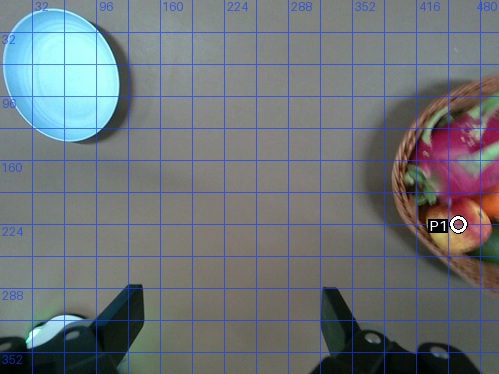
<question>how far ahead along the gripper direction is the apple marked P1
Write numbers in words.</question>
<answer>twenty-two centimetres</answer>
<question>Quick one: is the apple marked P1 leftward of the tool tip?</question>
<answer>no</answer>
